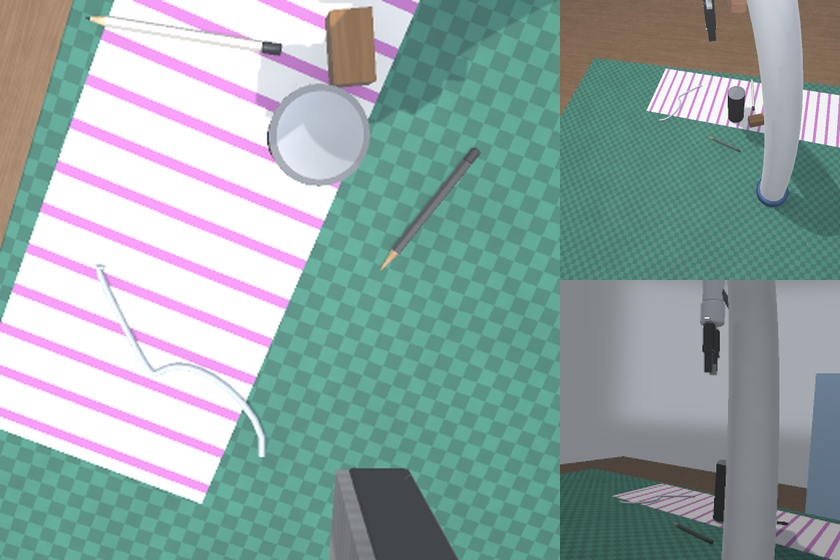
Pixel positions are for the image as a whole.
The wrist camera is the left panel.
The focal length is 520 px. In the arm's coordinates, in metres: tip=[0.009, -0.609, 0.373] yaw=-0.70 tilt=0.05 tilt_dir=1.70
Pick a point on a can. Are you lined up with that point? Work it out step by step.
Can: pixel (319, 134)
Spot straight below the gripper: (244, 215)
Offset right in the picture: about 0.042 m
Offset up in the picture: about 0.064 m
Picture right, in the arm's axes = (cos(yaw), sin(yaw)) = (cos(-0.70), sin(-0.70)) = (0.765, -0.644)
Picture up, in the arm's axes = (-sin(yaw), cos(yaw)) = (0.644, 0.765)
Move = offset right * picture right + offset up * picture up = 0.042 * (0.765, -0.644) + 0.064 * (0.644, 0.765) = (0.073, 0.022) m
Goal = tip + move = (0.009, -0.609) + (0.073, 0.022) = (0.082, -0.587) m
Distance to move = sqrt(0.073^2 + 0.022^2) = 0.076 m
Lined up (within 0.02 m)? 0.076 >= 0.02, so no
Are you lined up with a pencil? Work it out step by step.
Pencil: pixel (189, 34)
Spot straight below the gripper: (244, 215)
Offset right in the picture: about -0.045 m
Offset up in the picture: about 0.135 m
Picture right, in the arm's axes = (cos(yaw), sin(yaw)) = (cos(-0.70), sin(-0.70)) = (0.765, -0.644)
Picture up, in the arm's axes = (-sin(yaw), cos(yaw)) = (0.644, 0.765)
Move = offset right * picture right + offset up * picture up = -0.045 * (0.765, -0.644) + 0.135 * (0.644, 0.765) = (0.053, 0.132) m
Goal = tip + move = (0.009, -0.609) + (0.053, 0.132) = (0.062, -0.477) m
Distance to move = sqrt(0.053^2 + 0.132^2) = 0.142 m
Lined up (within 0.02 m)? 0.142 >= 0.02, so no
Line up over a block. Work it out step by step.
Block: pixel (351, 47)
Spot straight below the gripper: (244, 215)
Offset right in the picture: about 0.073 m
Offset up in the picture: about 0.126 m
Picture right, in the arm's axes = (cos(yaw), sin(yaw)) = (cos(-0.70), sin(-0.70)) = (0.765, -0.644)
Picture up, in the arm's axes = (-sin(yaw), cos(yaw)) = (0.644, 0.765)
Move = offset right * picture right + offset up * picture up = 0.073 * (0.765, -0.644) + 0.126 * (0.644, 0.765) = (0.137, 0.049) m
Goal = tip + move = (0.009, -0.609) + (0.137, 0.049) = (0.146, -0.560) m
Distance to move = sqrt(0.137^2 + 0.049^2) = 0.145 m
Lined up already (within 0.02 m)? 0.145 >= 0.02, so no
